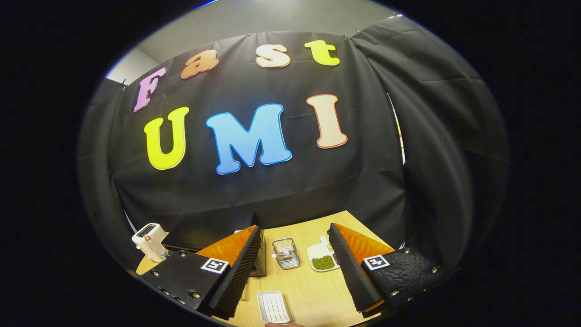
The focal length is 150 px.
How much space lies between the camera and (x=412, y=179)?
1.930ft

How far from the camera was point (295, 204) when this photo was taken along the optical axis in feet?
2.145

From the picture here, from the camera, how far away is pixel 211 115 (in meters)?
0.536

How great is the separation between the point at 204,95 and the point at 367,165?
906 millimetres

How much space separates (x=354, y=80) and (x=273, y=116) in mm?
549

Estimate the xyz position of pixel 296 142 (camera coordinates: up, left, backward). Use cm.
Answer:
(12.2, -2.3, -63.3)

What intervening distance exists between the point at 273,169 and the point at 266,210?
215 mm

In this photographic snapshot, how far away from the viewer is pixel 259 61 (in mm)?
551

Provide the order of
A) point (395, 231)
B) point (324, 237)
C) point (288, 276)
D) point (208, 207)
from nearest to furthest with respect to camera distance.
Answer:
point (288, 276) → point (324, 237) → point (208, 207) → point (395, 231)

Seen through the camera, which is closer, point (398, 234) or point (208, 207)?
point (208, 207)

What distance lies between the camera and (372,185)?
695 mm

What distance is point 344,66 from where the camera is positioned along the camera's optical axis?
0.634 metres

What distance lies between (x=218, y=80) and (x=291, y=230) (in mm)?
874

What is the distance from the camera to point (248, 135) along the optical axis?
1.922ft

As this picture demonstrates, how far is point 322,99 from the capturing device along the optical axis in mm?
638

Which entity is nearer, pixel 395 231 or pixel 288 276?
pixel 288 276

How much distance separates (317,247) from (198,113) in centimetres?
79.3

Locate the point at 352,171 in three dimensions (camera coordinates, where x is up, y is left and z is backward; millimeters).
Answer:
(-29, -307, -694)

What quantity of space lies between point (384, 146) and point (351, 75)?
509 millimetres

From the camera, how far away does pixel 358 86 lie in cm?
64.5

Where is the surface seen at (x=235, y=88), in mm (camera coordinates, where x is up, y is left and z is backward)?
(411, 256, -547)

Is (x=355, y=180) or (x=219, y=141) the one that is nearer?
(x=219, y=141)

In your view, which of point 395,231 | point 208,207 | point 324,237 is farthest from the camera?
point 395,231
